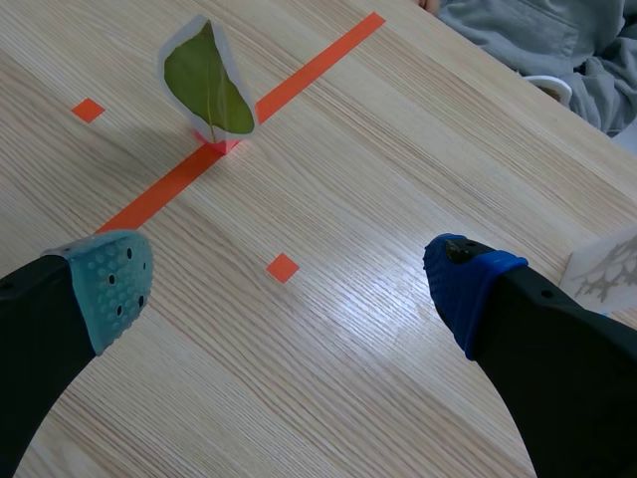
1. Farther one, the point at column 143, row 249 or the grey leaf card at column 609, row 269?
The grey leaf card at column 609, row 269.
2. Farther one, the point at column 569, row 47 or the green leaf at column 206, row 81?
The point at column 569, row 47.
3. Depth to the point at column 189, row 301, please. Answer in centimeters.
28.7 centimeters.
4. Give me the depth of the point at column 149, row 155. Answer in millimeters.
327 millimeters.
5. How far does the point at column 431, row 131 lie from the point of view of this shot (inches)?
16.2 inches.
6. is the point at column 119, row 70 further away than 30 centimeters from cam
Yes.
